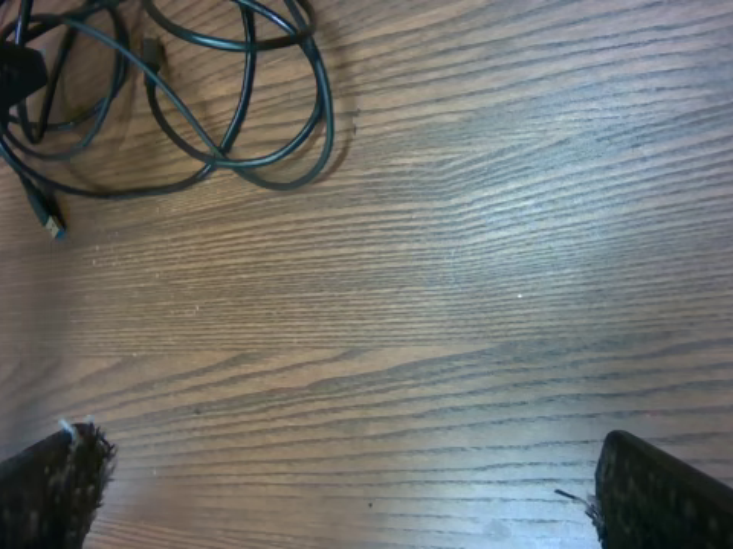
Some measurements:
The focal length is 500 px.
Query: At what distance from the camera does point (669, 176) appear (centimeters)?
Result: 20.4 centimeters
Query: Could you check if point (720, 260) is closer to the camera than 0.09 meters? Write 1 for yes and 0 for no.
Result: 0
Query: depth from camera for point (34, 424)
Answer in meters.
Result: 0.392 meters
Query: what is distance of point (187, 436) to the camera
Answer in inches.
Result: 12.8 inches
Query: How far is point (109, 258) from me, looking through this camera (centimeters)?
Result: 34.2 centimeters
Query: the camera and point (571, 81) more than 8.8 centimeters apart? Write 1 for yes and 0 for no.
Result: 1
